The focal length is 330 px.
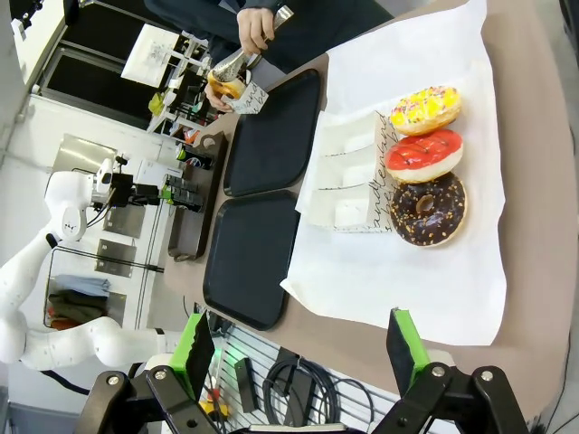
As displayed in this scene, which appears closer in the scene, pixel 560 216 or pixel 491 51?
pixel 560 216

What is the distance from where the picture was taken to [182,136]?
360.7cm

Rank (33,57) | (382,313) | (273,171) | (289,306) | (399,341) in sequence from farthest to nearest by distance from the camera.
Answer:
1. (33,57)
2. (273,171)
3. (289,306)
4. (382,313)
5. (399,341)

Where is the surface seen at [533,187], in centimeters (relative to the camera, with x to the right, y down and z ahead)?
(25.3, -3.7, 27.3)

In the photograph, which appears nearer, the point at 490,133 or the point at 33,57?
the point at 490,133

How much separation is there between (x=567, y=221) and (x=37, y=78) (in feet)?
15.433

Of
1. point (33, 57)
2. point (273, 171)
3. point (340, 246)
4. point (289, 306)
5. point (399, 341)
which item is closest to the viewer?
point (399, 341)

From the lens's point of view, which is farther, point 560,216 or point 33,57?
point 33,57

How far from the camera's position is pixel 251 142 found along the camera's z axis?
2.549ft

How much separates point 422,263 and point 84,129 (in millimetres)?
4211

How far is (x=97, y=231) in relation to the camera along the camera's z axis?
11.471ft

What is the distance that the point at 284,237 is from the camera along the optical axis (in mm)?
597

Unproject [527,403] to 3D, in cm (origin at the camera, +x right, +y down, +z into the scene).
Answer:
(23.2, 17.6, 22.2)

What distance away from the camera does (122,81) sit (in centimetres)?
360.1

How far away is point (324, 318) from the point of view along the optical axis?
47.4 centimetres

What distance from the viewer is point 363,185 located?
0.415 m

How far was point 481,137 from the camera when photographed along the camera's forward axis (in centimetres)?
31.5

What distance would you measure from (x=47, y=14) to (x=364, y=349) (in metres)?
4.707

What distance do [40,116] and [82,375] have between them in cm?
319.6

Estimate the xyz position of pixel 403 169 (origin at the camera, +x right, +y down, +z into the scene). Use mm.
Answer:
(123, -59, 340)

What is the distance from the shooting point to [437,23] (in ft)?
1.243

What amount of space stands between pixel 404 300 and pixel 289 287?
18.0cm

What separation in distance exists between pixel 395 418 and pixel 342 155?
42.5cm
